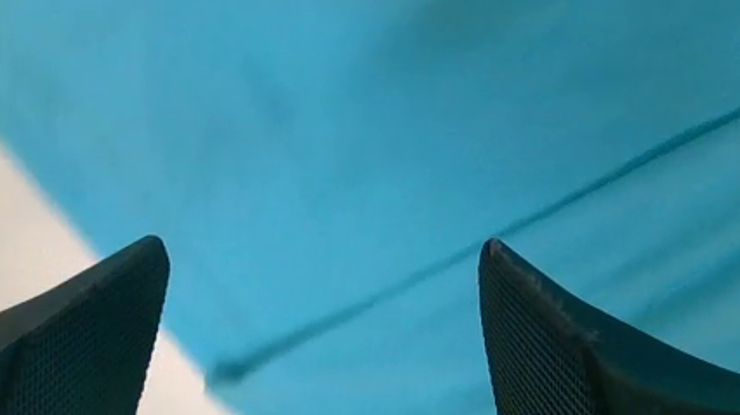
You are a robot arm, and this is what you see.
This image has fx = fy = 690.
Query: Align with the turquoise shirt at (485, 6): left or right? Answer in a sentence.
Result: From the hand's current position, the turquoise shirt at (485, 6) is to the right.
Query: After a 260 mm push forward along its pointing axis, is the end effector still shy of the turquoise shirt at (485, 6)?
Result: no
